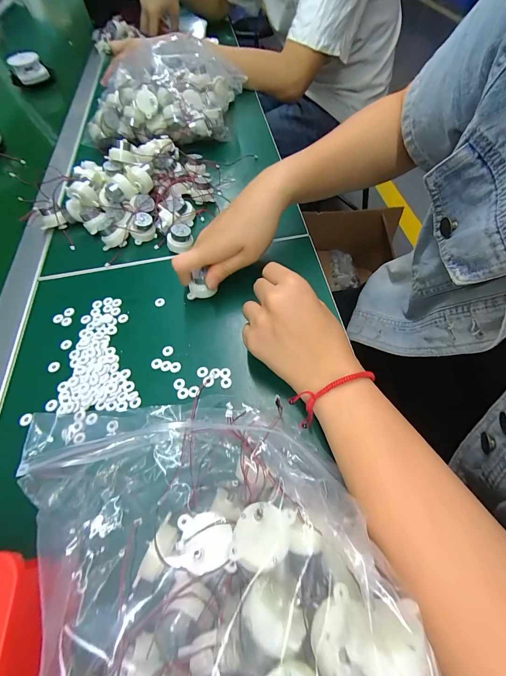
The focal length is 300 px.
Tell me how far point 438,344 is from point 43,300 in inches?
16.93

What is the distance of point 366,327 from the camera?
1.248 ft

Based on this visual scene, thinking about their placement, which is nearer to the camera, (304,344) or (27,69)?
(304,344)

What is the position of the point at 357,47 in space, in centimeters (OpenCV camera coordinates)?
(24.6, -68.6, 65.6)

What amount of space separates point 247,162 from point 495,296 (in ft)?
1.356

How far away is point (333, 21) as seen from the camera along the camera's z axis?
1.735 feet

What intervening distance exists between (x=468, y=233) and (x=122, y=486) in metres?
0.326

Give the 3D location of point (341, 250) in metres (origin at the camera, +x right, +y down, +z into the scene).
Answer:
(0.325, -0.325, 1.077)

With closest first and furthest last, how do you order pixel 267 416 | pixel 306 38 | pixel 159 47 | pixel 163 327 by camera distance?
pixel 267 416
pixel 163 327
pixel 159 47
pixel 306 38

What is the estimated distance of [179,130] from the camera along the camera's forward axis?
473 millimetres

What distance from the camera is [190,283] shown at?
1.112ft

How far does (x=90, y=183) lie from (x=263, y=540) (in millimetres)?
438

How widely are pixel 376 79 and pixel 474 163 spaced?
78.0 cm

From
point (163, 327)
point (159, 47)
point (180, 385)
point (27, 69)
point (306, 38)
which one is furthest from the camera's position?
point (27, 69)

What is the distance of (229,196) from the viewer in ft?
1.503

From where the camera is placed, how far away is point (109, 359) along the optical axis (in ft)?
1.057

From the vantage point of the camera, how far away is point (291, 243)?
1.283ft

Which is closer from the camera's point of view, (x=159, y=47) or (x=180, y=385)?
(x=180, y=385)

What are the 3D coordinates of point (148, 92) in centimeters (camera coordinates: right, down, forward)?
(-15.9, -37.6, 44.7)

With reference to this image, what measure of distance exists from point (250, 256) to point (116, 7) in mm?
1089

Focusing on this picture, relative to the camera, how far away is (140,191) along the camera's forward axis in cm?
39.4

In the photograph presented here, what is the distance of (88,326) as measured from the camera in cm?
34.6

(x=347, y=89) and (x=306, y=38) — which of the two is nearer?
(x=306, y=38)
